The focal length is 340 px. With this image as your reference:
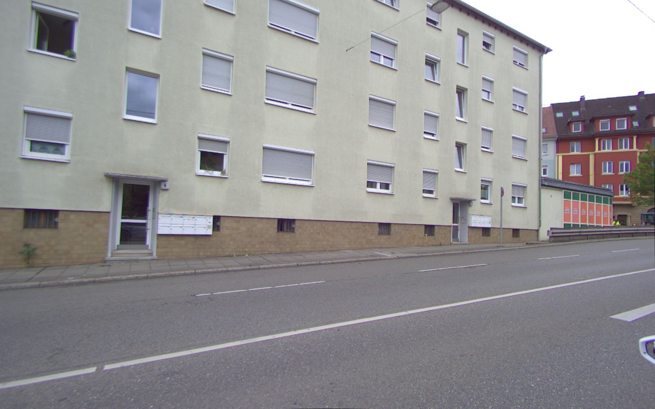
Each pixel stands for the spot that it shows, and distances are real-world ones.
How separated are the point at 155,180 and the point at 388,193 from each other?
32.0ft

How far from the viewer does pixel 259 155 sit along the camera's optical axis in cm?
1273

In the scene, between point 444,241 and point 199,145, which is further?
point 444,241

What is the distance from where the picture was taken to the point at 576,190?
81.3ft

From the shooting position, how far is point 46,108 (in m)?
9.56

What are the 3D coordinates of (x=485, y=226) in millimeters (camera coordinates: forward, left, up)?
(19689, -9121, -1104)

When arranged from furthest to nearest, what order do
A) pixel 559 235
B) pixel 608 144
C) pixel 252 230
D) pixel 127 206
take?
pixel 608 144 > pixel 559 235 > pixel 252 230 > pixel 127 206

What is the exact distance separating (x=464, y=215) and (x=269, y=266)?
1253 cm

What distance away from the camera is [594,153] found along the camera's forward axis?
51.3 m

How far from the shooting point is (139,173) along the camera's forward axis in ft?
34.2

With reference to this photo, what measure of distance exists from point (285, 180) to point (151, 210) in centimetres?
474

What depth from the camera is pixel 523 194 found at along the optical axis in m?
21.6

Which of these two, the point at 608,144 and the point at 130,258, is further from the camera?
the point at 608,144

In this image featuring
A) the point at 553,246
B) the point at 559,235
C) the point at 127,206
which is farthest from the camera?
the point at 559,235

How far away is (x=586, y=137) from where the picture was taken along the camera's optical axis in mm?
52452

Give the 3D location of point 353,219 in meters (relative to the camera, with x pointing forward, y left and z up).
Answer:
(14.91, -1.03, -0.55)

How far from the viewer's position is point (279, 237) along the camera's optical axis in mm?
13112

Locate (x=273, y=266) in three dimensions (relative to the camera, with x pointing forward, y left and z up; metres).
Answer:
(10.35, 1.73, -1.76)

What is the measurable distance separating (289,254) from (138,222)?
5.87m

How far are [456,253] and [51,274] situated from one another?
13.5 metres

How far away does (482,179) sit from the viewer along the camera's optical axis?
772 inches

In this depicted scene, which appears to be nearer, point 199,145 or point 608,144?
point 199,145

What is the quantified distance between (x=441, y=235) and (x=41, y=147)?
54.3ft
